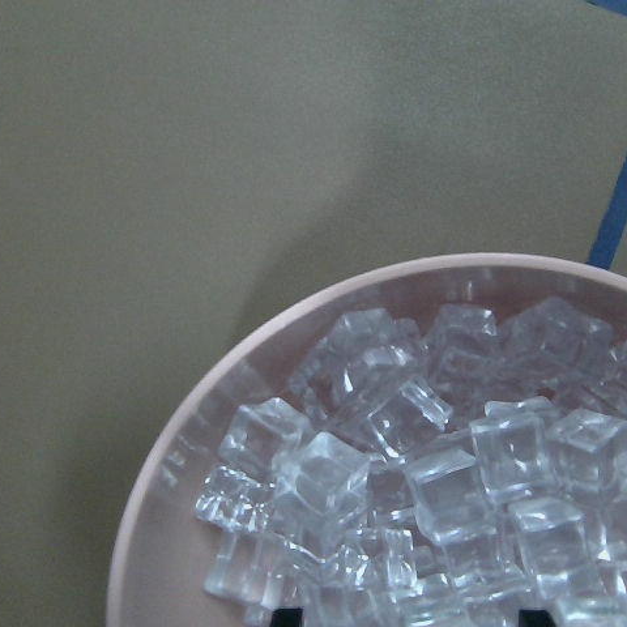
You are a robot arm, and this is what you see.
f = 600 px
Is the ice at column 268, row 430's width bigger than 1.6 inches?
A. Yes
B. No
B.
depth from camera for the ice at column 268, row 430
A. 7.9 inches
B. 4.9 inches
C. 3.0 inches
A.
